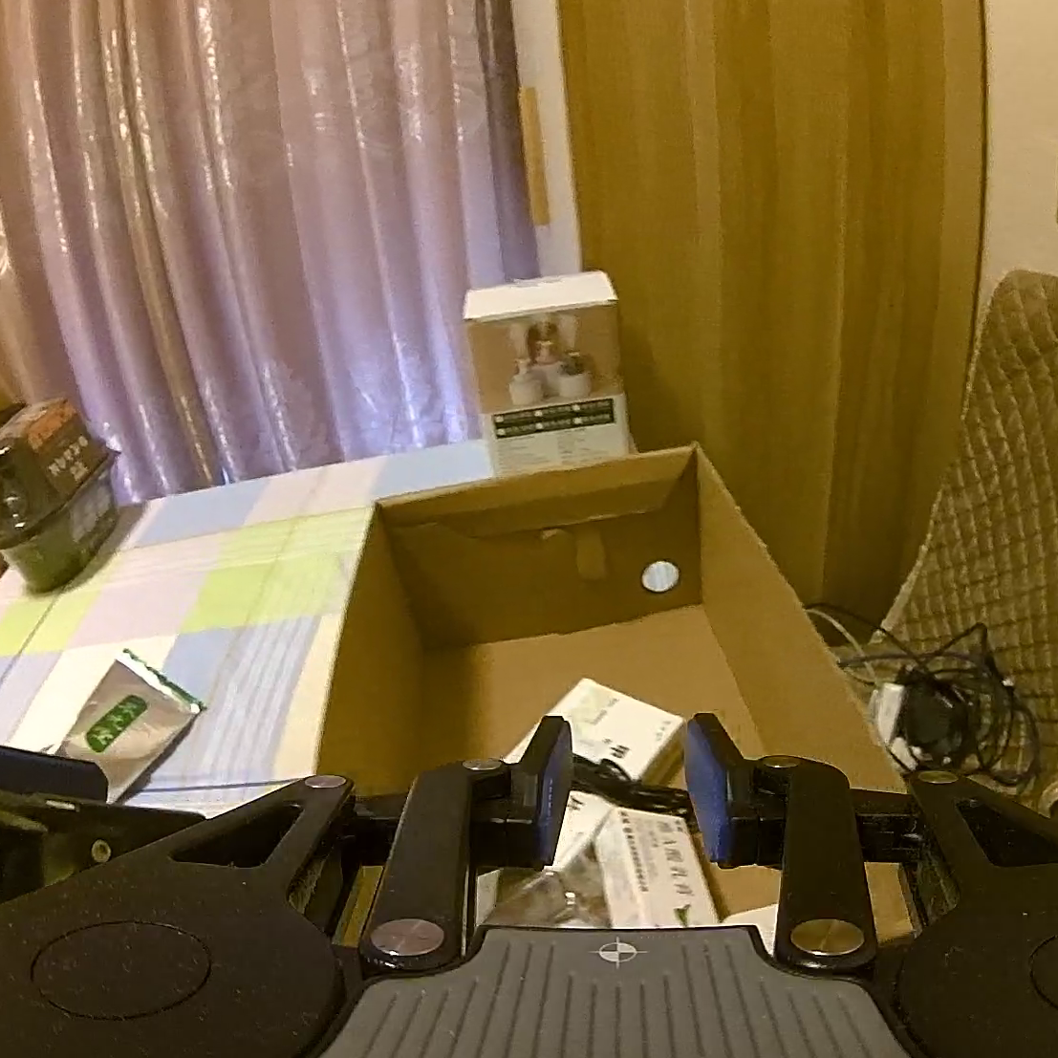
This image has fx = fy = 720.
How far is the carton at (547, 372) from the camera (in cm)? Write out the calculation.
True size ~ 12.4 cm
Edge pixels: (475, 382), (619, 363)
Size in the image = sqrt((619 - 475)**2 + (382 - 363)**2) = 145 px
Depth = focal length * true size / size in the image = 720 * 12.4 / 145 = 61.6 cm
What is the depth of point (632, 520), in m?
0.459
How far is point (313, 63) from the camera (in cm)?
110.7
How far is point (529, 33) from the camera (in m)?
0.850
